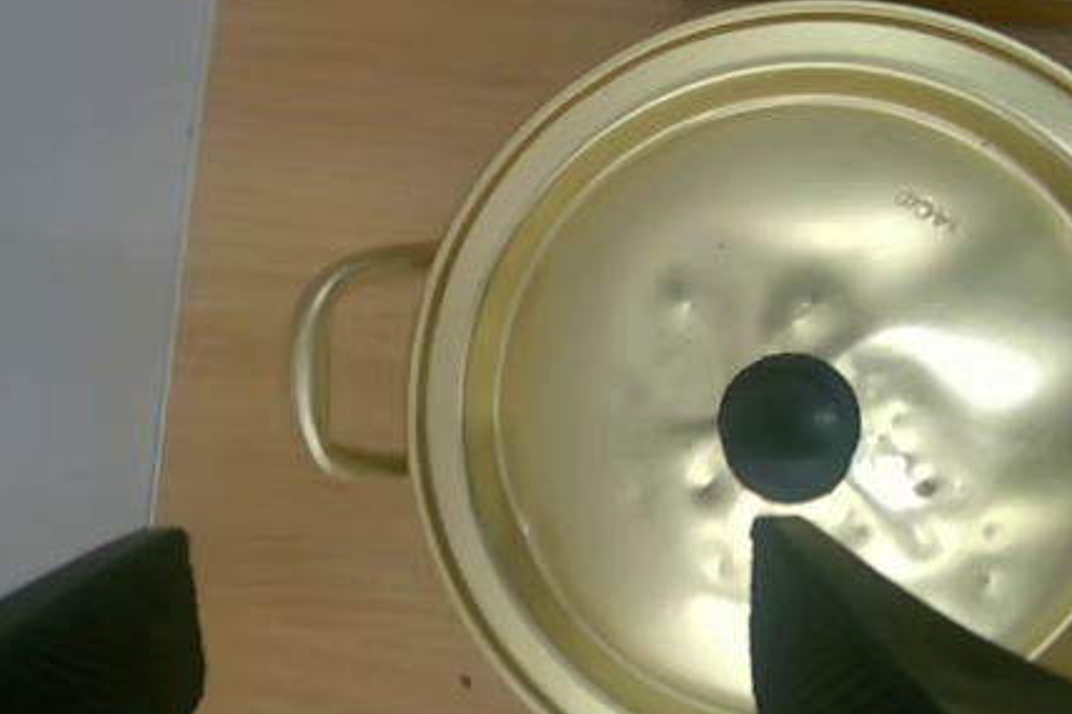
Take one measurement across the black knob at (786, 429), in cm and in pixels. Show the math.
True size ≈ 2.7 cm
Edge pixels: (717, 429), (860, 429)
Apparent size = 860 − 717 = 143 px
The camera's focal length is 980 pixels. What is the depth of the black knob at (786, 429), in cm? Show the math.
Depth = focal length × true size ÷ apparent size = 980 × 2.7 ÷ 143 = 18.5 cm
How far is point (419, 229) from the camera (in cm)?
29.5
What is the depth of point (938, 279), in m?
0.19
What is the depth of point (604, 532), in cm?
21.4
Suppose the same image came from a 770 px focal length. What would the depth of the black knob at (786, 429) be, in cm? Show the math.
Depth = focal length × true size ÷ apparent size = 770 × 2.7 ÷ 143 = 14.5 cm
